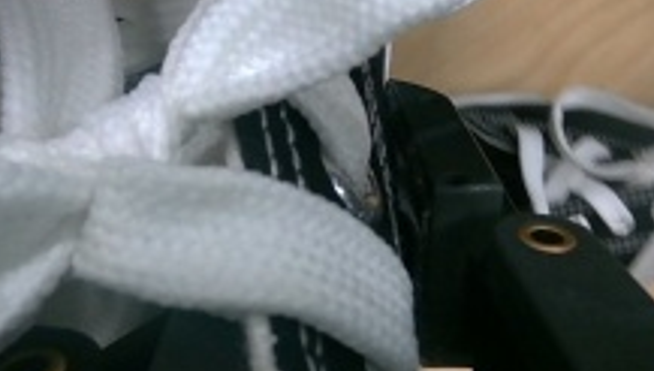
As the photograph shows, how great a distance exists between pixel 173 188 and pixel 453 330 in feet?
0.132

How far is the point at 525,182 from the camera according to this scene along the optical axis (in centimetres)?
25.4

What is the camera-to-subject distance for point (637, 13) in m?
0.350

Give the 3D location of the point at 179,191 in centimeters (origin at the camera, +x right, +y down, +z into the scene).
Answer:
(-1.6, 0.1, 7.0)

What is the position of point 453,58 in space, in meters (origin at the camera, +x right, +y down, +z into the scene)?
(0.063, -0.063, 0.322)

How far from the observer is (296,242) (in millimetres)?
71

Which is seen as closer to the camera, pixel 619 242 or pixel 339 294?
pixel 339 294

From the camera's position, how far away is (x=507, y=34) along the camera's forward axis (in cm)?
33.2

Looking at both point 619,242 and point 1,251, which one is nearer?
point 1,251

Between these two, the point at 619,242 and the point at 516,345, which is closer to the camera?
the point at 516,345

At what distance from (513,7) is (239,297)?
12.09 inches

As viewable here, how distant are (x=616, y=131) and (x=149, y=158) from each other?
0.230 metres

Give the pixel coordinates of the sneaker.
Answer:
[308,161]

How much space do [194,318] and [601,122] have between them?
23.2 centimetres

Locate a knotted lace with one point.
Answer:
(49,224)

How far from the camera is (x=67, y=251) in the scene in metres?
0.069

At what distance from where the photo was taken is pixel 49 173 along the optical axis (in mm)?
67

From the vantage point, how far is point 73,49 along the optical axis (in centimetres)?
8.1

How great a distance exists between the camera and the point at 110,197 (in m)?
0.069
